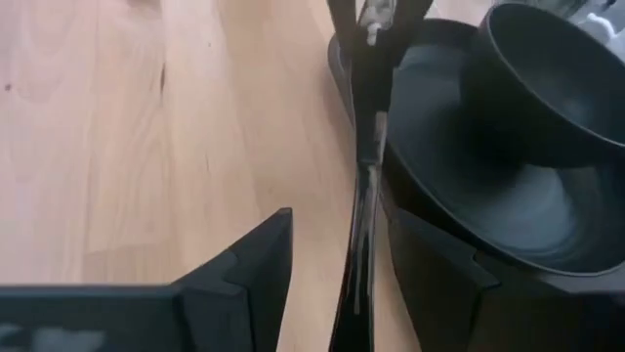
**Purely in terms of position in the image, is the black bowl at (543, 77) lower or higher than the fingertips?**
Higher.

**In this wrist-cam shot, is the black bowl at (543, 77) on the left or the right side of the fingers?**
right

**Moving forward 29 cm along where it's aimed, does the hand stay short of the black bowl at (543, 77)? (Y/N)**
N.

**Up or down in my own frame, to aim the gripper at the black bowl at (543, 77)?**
Up.

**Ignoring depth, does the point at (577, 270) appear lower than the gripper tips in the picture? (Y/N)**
Y.

